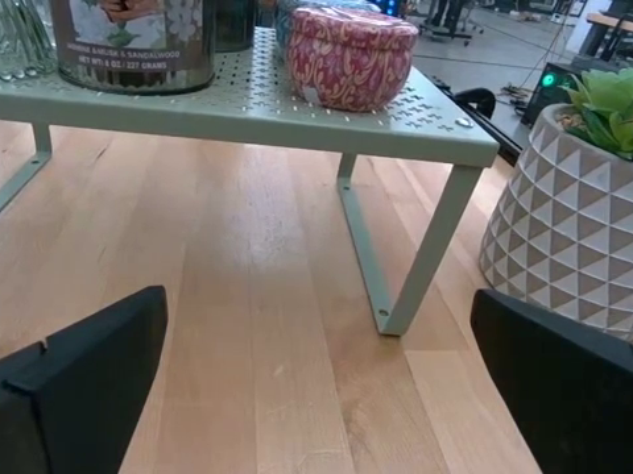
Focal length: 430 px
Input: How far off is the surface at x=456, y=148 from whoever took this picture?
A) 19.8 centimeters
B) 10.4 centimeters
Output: A) 19.8 centimeters
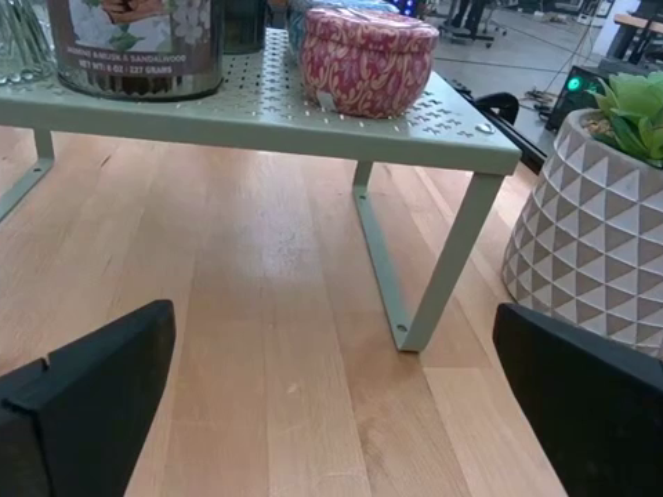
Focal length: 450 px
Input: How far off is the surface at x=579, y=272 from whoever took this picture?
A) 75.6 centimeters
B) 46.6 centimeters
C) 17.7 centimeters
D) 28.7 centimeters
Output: D) 28.7 centimeters
